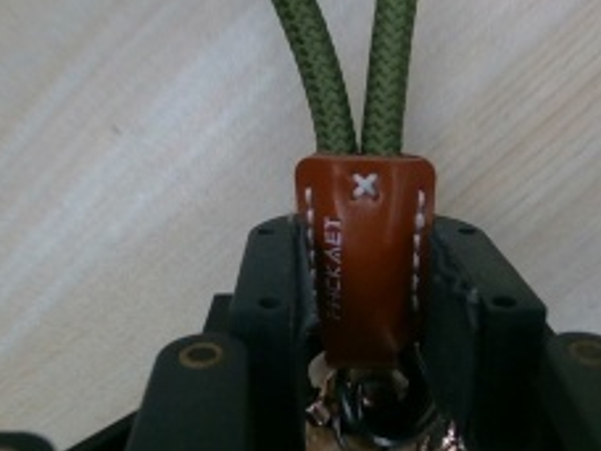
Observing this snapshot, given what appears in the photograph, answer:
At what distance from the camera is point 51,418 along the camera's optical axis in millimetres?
135

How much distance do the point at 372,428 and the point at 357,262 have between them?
0.029 m

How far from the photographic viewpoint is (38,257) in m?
0.132

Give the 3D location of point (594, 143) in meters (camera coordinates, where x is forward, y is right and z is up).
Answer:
(0.117, 0.061, 0.017)

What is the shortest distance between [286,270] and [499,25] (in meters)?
0.072

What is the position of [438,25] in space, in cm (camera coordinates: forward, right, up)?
(11.8, 2.9, 4.2)

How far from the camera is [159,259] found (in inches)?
5.07

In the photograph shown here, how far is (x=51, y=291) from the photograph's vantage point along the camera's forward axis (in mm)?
132

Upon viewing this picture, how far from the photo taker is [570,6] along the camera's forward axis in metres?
0.115

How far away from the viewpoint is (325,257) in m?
0.096

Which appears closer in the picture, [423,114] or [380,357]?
[380,357]

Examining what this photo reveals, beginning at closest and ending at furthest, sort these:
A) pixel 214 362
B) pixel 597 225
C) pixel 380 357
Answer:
pixel 214 362
pixel 380 357
pixel 597 225

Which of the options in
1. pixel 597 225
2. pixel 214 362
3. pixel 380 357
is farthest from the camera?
pixel 597 225

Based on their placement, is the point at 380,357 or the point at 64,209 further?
the point at 64,209

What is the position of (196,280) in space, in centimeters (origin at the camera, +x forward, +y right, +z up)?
(12.8, -2.3, -1.2)

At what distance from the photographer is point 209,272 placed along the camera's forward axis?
0.128m

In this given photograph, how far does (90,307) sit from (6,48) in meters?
0.061

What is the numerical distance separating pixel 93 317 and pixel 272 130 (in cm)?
5.9

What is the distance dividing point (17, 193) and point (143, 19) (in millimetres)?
48

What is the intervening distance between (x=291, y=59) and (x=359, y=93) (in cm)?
1.6

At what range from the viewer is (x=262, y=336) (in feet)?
0.249

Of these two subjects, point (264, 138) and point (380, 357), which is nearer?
point (380, 357)

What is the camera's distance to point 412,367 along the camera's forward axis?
3.86 inches
